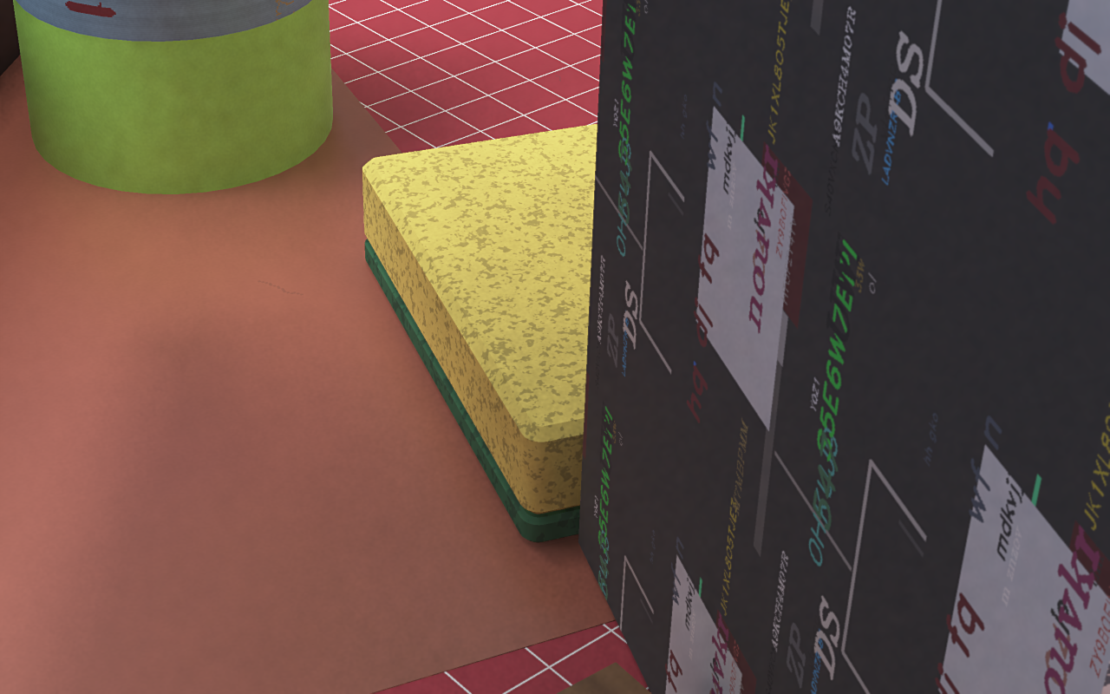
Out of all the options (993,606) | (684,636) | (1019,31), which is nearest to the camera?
(1019,31)

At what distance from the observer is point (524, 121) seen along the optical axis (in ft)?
1.65

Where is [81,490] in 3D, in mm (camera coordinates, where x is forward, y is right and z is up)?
(370, -91, -27)

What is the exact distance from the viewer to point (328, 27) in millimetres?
482

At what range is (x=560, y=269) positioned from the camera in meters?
0.39

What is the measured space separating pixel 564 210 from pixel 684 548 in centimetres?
12.9

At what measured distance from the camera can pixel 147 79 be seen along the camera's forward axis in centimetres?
44.8

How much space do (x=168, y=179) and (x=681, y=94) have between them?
221 millimetres

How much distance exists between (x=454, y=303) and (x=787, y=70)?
157mm

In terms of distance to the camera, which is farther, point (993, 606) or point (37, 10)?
point (37, 10)

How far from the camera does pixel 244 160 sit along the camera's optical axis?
0.47 metres

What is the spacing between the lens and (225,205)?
1.514ft

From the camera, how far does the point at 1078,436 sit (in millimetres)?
179

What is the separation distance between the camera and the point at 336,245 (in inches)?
17.62

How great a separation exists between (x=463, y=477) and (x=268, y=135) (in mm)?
129

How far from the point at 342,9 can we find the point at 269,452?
0.694 ft

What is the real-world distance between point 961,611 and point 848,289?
0.04 meters

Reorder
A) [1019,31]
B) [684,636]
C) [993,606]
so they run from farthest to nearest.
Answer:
[684,636] > [993,606] > [1019,31]

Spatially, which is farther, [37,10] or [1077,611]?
[37,10]

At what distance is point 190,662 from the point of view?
0.33 metres

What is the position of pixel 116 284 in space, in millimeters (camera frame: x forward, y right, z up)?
(431, -98, 14)

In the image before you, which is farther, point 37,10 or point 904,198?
point 37,10

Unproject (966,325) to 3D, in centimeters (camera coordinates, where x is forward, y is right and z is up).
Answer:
(19.8, 4.2, 0.2)
